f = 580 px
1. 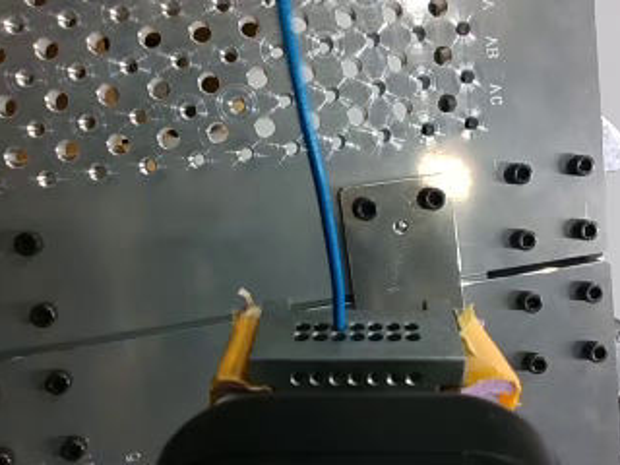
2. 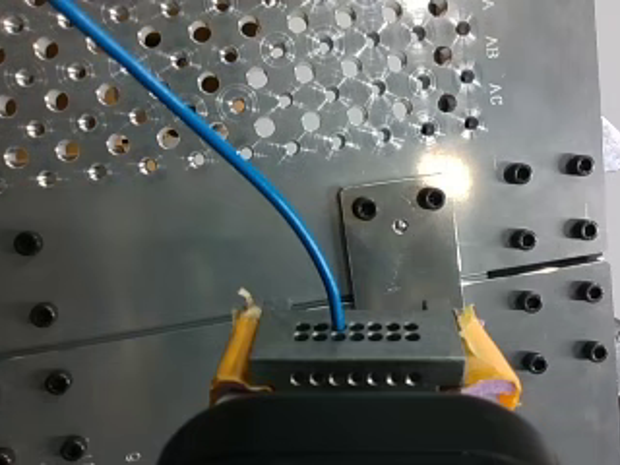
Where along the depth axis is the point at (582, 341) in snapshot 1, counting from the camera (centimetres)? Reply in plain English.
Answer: By my estimate, the point at (582, 341) in snapshot 1 is 27.2 centimetres from the camera.
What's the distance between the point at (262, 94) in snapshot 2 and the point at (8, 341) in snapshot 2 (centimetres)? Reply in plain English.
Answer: The estimated distance from the point at (8, 341) in snapshot 2 to the point at (262, 94) in snapshot 2 is 14.8 centimetres.
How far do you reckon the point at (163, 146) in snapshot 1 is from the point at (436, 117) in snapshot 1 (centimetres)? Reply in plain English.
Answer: The distance separating the point at (163, 146) in snapshot 1 and the point at (436, 117) in snapshot 1 is roughly 11.7 centimetres.
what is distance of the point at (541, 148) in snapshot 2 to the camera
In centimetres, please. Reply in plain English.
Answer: From the lens, the point at (541, 148) in snapshot 2 is about 26.0 centimetres away.
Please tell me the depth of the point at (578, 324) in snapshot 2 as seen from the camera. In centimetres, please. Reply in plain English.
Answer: In camera coordinates, the point at (578, 324) in snapshot 2 has a depth of 27.1 centimetres.
